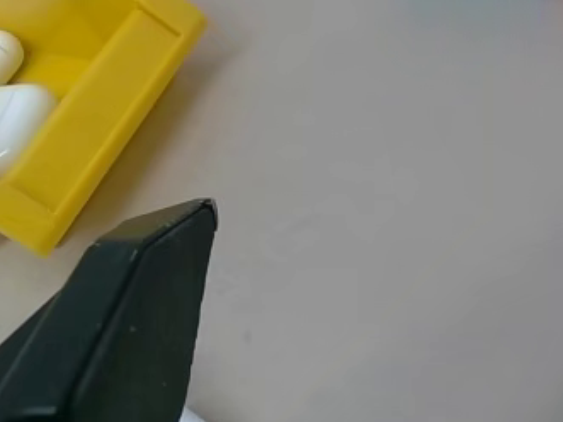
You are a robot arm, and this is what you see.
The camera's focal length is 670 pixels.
Prompt: Figure out the depth difference between point (5, 164) and the closer point (242, 359)
Response: 7.1 centimeters

Prompt: Figure out the depth difference between point (145, 87) and the closer point (422, 322)
Response: 6.9 centimeters

Prompt: Please report the distance between the lens and point (381, 109).
Response: 25.7 centimeters

